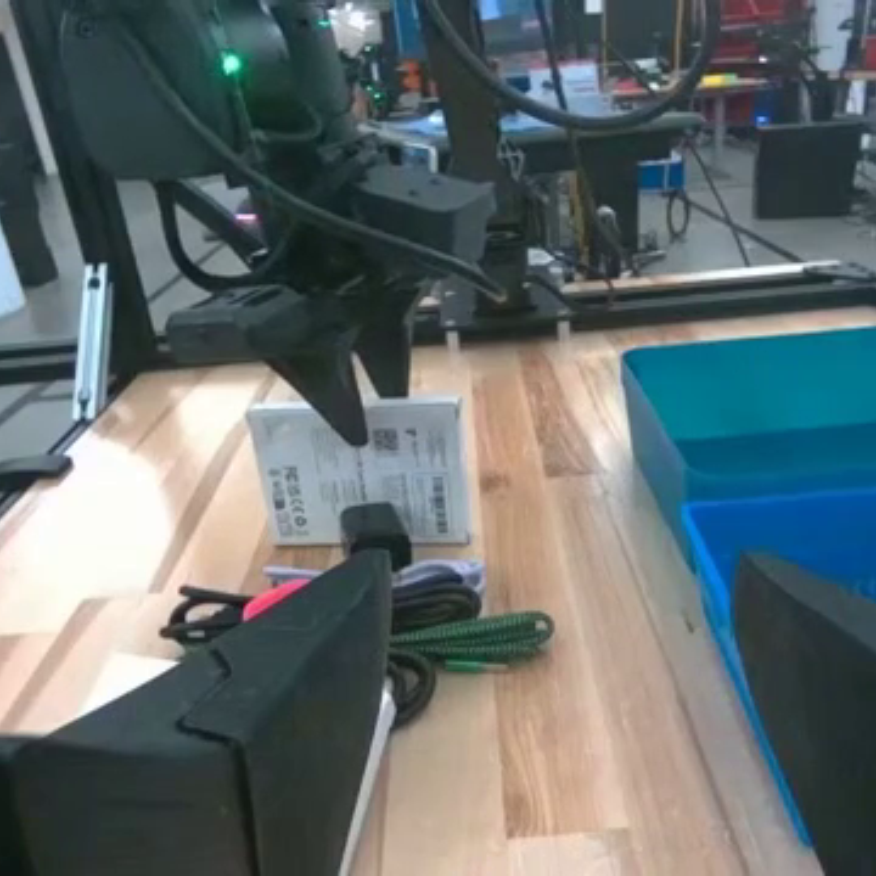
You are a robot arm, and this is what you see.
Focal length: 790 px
Input: Would the hand remain short of the box seen at 327,475 following a 6.5 in forward move along its axis?
Output: yes
Input: Left of the end effector or right of it, where's the box seen at 327,475?
Output: Hmm, left.
